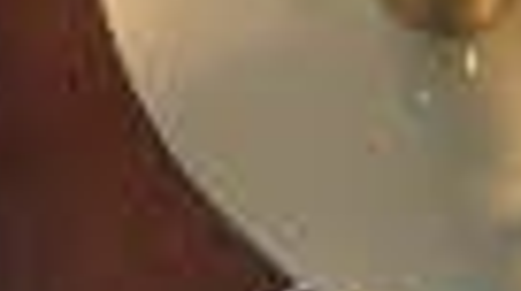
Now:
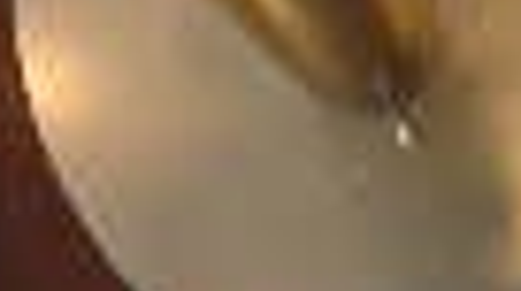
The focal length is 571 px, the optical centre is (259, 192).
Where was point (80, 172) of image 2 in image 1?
[152, 68]
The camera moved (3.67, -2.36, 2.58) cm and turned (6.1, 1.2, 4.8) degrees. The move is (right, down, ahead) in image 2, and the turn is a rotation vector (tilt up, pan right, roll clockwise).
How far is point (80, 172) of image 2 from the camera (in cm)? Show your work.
Match in image 1: (152, 68)
Lens distortion: small
Without the rotation = (152, 68) rotated by (-6.1, -1.2, -4.8) degrees = (134, 140)
Parallax in x = 134 − 80 = 54 px
Pixels from centre = 134 − 259 = -125 px
Depth = (focal length × move right − pixels from centre × move ahead) / parallax = (571 × 3.67 − (-125) × 2.58) / 54 = (2095.57 − (-322.5)) / 54 = 2418.07 / 54 = 44.8 cm
